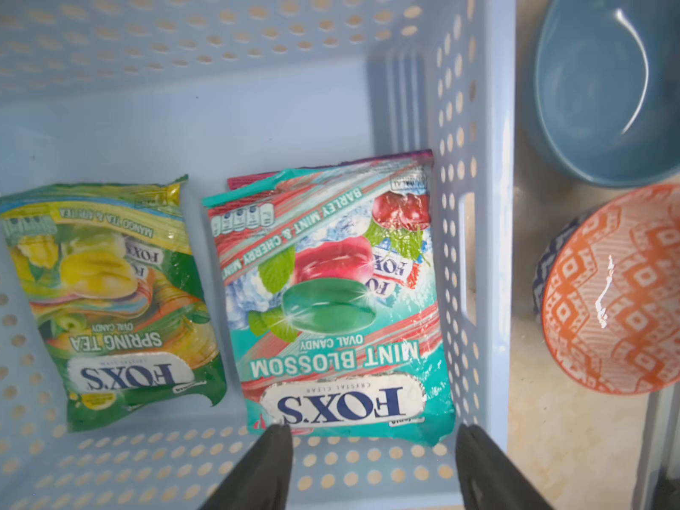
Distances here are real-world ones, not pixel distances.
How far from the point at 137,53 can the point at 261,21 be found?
0.225 feet

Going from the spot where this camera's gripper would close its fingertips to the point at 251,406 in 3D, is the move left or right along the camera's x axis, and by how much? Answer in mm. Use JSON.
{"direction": "left", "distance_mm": 64}

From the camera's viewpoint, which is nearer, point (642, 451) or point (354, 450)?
point (354, 450)

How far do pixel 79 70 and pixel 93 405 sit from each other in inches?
8.28

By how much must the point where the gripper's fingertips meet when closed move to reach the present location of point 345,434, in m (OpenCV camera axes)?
(-0.005, 0.056, 0.090)

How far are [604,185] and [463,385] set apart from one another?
0.135 m

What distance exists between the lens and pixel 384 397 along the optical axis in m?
0.175

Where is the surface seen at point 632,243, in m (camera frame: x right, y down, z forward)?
(0.198, -0.008, 0.176)

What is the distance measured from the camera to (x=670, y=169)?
14.3 cm

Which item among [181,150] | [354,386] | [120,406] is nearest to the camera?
[354,386]

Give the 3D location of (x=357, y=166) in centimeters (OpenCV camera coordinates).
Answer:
(1.1, -4.6, 16.1)

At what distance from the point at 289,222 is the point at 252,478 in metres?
0.112

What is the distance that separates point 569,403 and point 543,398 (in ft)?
0.075

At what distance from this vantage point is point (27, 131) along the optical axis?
0.207 meters

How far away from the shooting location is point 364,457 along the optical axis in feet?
0.596

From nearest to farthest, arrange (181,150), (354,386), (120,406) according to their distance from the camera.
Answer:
(354,386)
(181,150)
(120,406)

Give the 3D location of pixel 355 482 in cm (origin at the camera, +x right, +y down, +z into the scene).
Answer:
(1.0, 13.0, 16.8)

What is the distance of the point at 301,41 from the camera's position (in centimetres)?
16.0

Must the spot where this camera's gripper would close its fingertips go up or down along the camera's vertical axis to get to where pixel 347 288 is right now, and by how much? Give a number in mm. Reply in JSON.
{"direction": "up", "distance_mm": 36}

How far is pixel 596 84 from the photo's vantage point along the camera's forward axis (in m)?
0.168

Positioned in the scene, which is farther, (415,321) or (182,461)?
(182,461)

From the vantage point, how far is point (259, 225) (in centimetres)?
16.1

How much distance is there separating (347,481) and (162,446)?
148 millimetres

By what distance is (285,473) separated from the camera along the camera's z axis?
0.089 meters

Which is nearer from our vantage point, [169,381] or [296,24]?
[296,24]

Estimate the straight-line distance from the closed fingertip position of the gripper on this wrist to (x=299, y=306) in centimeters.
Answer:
8.4

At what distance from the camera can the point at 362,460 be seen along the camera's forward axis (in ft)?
0.591
